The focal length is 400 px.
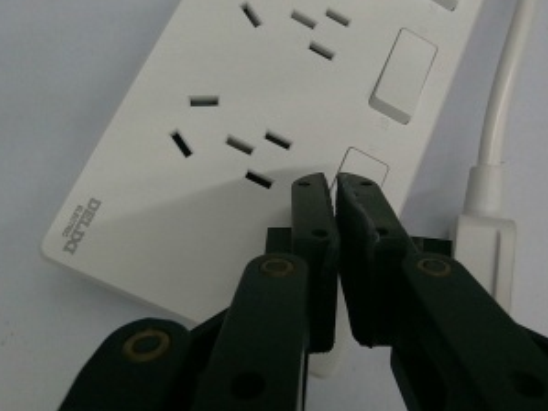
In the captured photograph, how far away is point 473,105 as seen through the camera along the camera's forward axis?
151 millimetres

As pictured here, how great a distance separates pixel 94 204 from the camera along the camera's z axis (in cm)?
10.8

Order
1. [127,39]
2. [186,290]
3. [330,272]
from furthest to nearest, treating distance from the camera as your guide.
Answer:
[127,39] → [186,290] → [330,272]

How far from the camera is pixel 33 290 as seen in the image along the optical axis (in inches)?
4.95

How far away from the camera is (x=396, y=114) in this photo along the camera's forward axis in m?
0.119

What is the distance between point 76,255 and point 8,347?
4.4cm

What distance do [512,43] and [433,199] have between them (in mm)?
60

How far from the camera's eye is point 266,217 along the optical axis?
0.369 ft

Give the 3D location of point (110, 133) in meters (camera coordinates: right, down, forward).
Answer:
(-0.044, -0.019, 0.110)

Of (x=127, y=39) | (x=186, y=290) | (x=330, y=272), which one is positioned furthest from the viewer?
(x=127, y=39)

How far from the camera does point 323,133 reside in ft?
0.385

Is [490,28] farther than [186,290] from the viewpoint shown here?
Yes

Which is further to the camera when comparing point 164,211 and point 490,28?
point 490,28

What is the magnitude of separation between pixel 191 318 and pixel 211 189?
0.114 ft

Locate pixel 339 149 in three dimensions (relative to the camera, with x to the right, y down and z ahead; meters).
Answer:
(0.020, -0.017, 0.117)

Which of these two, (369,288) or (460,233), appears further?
(460,233)

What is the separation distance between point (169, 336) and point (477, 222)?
9.2 cm

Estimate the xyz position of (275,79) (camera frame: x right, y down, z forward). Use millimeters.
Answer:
(1, -37, 117)

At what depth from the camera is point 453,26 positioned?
0.417 feet

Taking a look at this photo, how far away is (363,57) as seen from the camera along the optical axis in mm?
122

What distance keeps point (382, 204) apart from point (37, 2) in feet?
0.429

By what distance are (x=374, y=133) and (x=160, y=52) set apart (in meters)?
0.066

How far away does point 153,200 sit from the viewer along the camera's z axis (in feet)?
0.360
